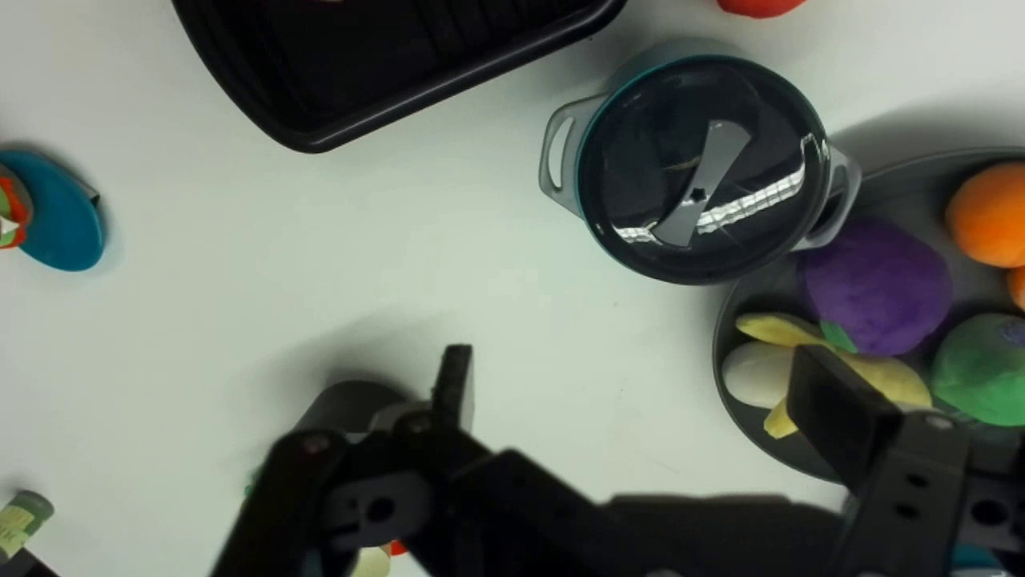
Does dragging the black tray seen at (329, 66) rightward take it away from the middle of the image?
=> no
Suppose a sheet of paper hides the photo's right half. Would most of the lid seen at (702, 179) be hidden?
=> yes
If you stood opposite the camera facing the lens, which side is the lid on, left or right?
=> left
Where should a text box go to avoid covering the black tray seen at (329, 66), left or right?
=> right
